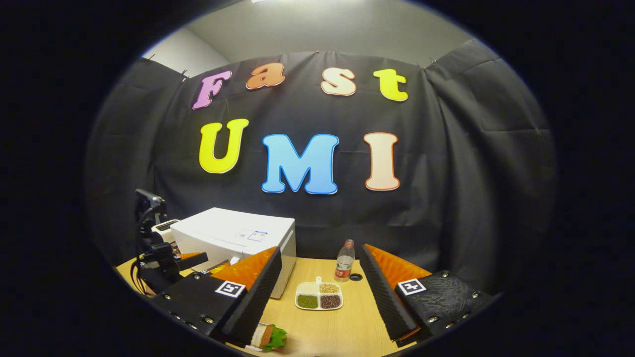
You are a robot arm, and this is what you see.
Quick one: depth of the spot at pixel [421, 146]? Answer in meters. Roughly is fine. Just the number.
0.64
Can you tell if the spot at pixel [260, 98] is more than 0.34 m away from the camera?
yes
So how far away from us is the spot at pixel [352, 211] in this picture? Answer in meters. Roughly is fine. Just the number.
0.68
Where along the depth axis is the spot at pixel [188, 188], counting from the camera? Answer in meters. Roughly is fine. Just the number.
0.66
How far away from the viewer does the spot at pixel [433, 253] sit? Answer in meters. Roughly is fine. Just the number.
0.59
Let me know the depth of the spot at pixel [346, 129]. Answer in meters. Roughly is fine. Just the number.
0.67
